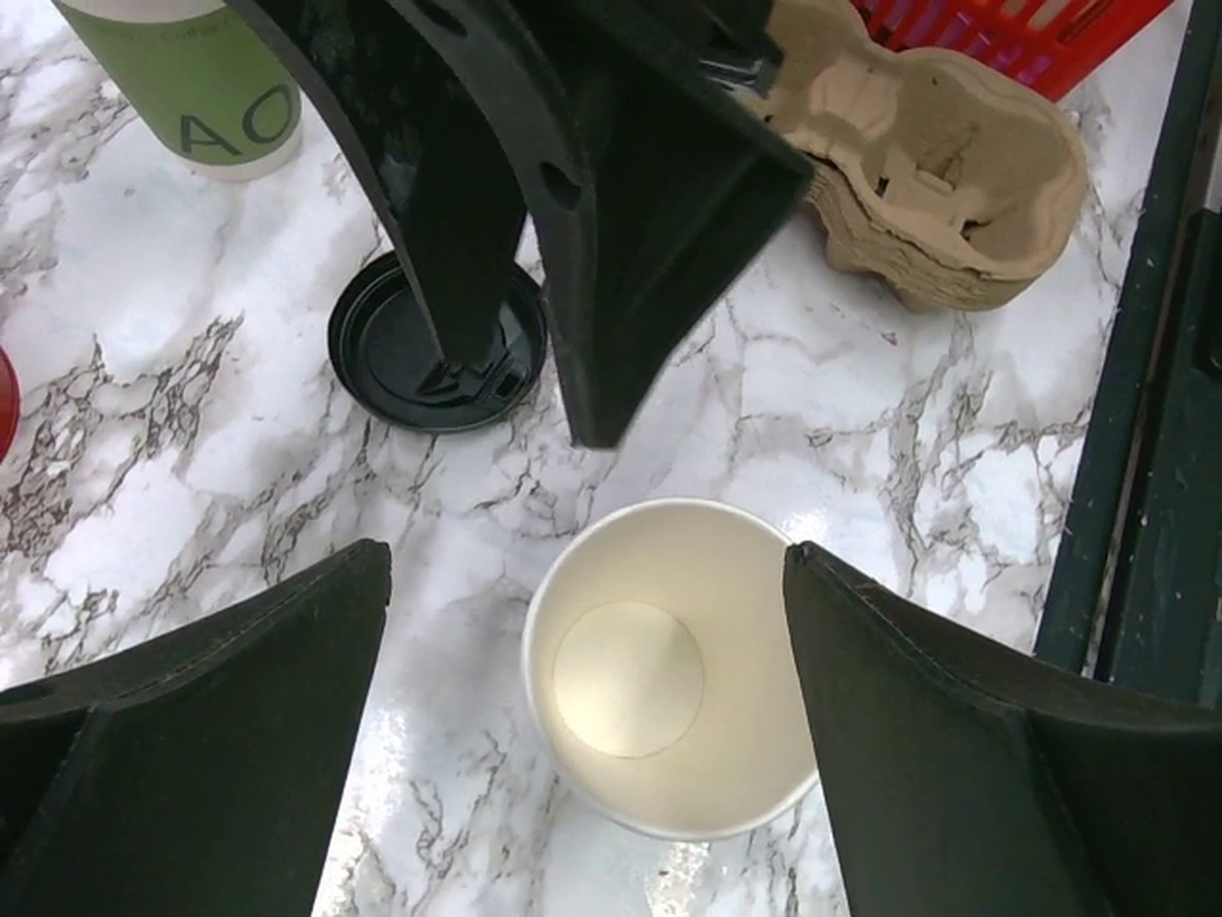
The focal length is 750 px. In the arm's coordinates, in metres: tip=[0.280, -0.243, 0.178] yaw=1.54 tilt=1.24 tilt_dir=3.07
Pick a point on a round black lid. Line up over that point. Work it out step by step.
Round black lid: pixel (392, 354)
Where the gripper would land: (552, 655)
Error right in the picture ≈ -0.073 m
Error up in the picture ≈ 0.125 m
Picture right, in the arm's axes = (cos(yaw), sin(yaw)) = (cos(1.54), sin(1.54)) = (0.031, 1.000)
Picture up, in the arm's axes = (-sin(yaw), cos(yaw)) = (-1.000, 0.031)
Move = error right · picture right + error up · picture up = -0.073 · (0.031, 1.000) + 0.125 · (-1.000, 0.031) = (-0.127, -0.069) m
Target = tip + move = (0.280, -0.243) + (-0.127, -0.069) = (0.153, -0.312) m
Length of the move = √((-0.127)² + (-0.069)²) = 0.145 m
Already lined up (within 0.02 m)? 0.145 ≥ 0.02, so no
